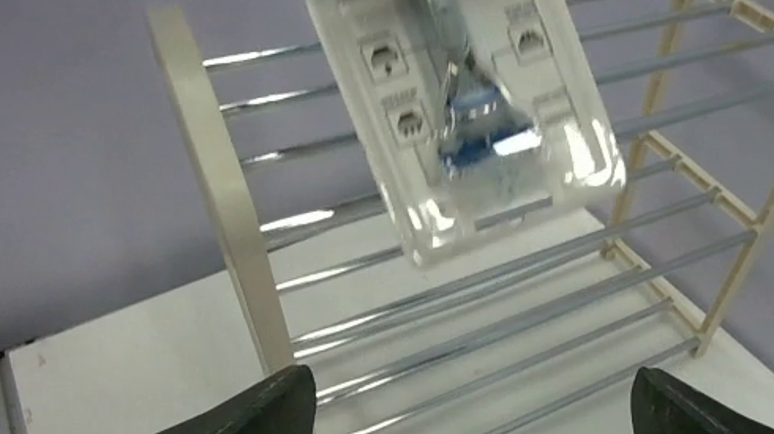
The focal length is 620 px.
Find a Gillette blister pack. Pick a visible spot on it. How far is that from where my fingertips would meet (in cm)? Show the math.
Where the fingertips would meet: pixel (461, 369), depth: about 14.9 cm
Gillette blister pack: pixel (439, 10), depth: about 24.2 cm
Ahead = object depth - fingertip depth = 24.2 - 14.9 = 9.3 cm
Right of the fingertips: about -1.0 cm
Down from the fingertips: about -12.9 cm
Distance = sqrt(ahead^2 + right^2 + down^2) = sqrt(9.3^2 + (-1.0)^2 + (-12.9)^2) = 15.9 cm
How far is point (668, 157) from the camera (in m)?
0.646
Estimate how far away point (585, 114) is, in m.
0.265
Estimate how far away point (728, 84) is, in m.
0.592
